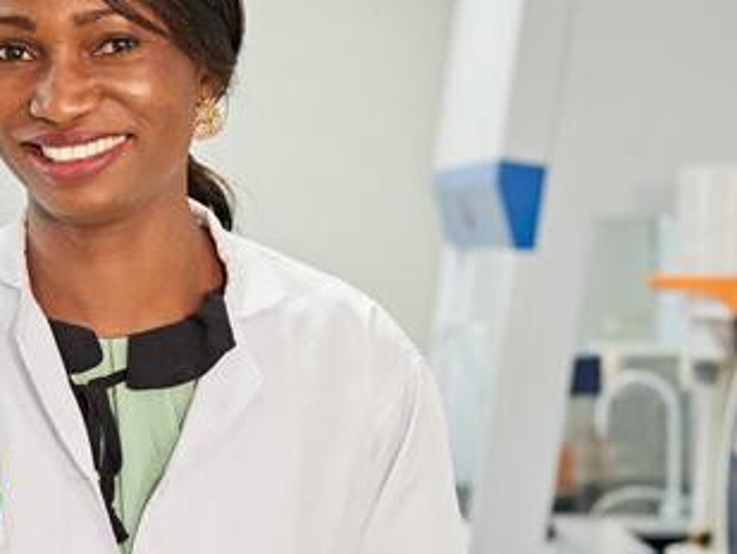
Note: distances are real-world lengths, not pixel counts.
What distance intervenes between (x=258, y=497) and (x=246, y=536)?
0.03m

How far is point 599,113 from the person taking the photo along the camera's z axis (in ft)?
11.5

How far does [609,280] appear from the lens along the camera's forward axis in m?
3.53

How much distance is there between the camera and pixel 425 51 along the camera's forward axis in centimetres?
494

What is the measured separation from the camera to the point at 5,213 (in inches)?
133

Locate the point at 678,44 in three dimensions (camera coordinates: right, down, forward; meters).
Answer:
(0.65, -0.49, 3.52)

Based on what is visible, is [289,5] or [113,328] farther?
[289,5]

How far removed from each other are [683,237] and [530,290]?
0.65 metres

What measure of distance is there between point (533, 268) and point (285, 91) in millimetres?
1569

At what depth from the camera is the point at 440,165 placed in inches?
165

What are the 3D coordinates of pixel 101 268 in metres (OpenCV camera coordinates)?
(-0.21, -0.01, 1.31)

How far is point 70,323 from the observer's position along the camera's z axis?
1.32 metres

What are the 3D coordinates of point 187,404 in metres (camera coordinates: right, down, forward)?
(-0.15, 0.10, 1.32)

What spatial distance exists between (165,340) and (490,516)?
7.69ft

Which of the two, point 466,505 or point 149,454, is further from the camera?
point 466,505

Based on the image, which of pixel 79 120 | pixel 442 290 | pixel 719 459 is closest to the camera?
pixel 79 120

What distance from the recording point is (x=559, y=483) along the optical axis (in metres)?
3.60

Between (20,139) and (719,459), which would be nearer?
(20,139)

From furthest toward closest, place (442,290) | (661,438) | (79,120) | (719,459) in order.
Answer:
1. (442,290)
2. (661,438)
3. (719,459)
4. (79,120)

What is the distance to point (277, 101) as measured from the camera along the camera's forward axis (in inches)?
192

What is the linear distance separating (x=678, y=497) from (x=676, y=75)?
90 centimetres

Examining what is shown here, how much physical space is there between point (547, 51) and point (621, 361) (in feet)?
2.20

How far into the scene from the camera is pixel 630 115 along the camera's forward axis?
351 cm
